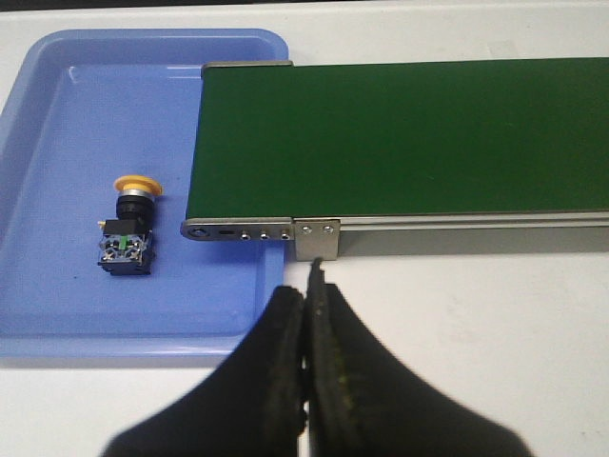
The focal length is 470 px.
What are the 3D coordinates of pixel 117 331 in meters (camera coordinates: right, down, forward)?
(-0.145, 0.096, 0.364)

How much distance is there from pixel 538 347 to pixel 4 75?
571 mm

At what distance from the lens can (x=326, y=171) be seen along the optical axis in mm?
352

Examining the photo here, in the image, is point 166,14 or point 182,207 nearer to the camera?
point 182,207

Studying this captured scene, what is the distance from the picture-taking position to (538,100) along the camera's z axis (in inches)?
14.97

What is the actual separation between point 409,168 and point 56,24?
0.449 metres

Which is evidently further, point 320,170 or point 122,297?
point 122,297

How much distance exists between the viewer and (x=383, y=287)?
0.379 meters

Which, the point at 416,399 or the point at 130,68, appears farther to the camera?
the point at 130,68

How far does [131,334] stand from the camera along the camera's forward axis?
357 mm

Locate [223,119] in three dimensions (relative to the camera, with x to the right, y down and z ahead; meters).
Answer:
(-0.067, -0.071, 0.380)

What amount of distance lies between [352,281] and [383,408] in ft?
1.055

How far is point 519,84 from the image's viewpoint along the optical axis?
1.275 ft

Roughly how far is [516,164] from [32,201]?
40.9cm

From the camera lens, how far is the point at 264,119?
379 millimetres

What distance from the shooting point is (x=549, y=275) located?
38.1 cm

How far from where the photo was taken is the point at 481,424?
0.060m

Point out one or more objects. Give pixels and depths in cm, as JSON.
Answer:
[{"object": "green belt", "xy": [401, 139], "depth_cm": 36.5}, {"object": "blue tray", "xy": [48, 295], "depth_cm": 37.7}, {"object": "button", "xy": [128, 226], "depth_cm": 37.5}]
